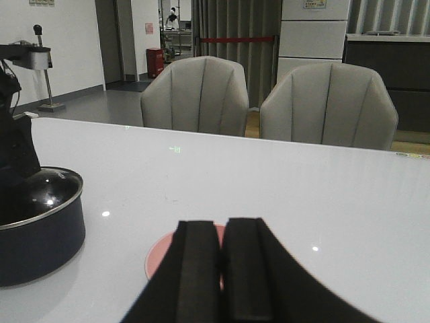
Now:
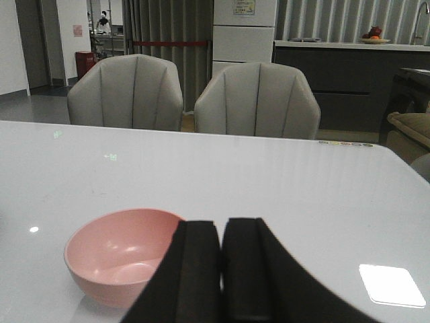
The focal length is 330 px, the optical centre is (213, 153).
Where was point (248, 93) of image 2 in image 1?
[317, 96]
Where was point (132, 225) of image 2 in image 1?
hidden
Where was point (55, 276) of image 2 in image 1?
[135, 281]
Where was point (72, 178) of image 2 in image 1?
[147, 183]
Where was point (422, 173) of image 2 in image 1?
out of view
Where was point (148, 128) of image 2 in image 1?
[213, 128]
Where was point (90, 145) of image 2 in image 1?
[162, 148]
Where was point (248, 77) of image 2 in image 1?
[317, 79]
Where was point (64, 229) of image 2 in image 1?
[142, 234]
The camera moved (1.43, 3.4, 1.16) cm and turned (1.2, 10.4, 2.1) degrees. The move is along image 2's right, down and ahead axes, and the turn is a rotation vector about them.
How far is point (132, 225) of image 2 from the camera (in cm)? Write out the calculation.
In image 1: hidden, so can't triangulate
Estimated depth ~ 41.0 cm
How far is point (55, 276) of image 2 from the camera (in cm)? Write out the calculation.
In image 1: (135, 281)
Lens distortion: small
With the camera's turn undone = (135, 281) rotated by (-1.2, -10.4, -2.1) degrees = (73, 301)
Disparity in y = 301 - 276 = 25 px
Pixels from centre = 301 - 153 = 148 px
Depth = (focal length * move down - pixels from centre * move ahead) / disparity = (330 * 3.4 - 148 * 1.16) / 25 = (1122 - 171.68) / 25 = 950.32 / 25 = 38.0 cm
